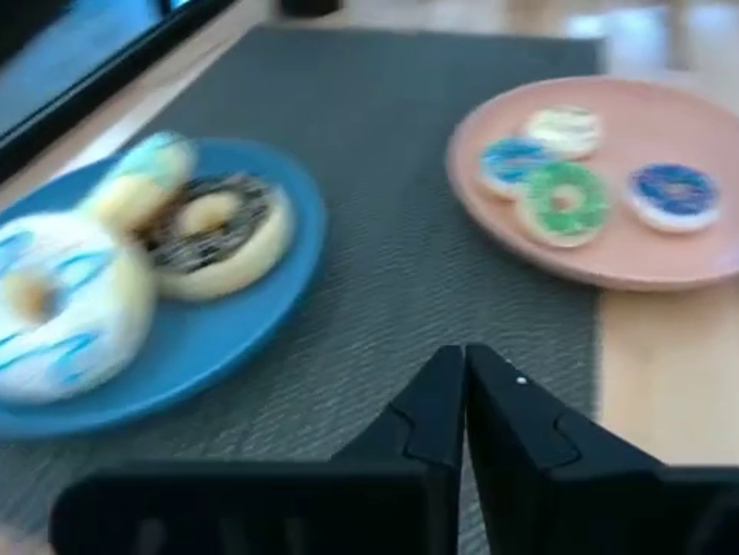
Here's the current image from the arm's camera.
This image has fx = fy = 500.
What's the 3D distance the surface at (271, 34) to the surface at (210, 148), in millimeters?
242
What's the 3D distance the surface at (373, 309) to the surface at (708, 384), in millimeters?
152
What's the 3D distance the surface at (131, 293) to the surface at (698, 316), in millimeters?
254
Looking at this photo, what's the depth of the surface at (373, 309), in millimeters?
245
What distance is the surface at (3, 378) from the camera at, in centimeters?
20.6
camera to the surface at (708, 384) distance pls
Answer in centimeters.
19.5
